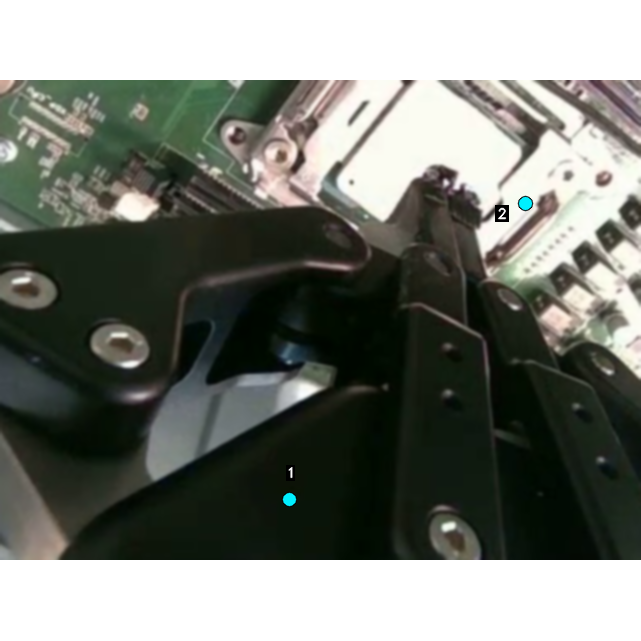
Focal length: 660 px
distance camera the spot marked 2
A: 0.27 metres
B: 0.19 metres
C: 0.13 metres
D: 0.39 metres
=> B
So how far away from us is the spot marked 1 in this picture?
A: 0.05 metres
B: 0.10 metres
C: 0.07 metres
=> C
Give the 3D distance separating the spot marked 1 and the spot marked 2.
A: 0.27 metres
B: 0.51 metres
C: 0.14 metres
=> C
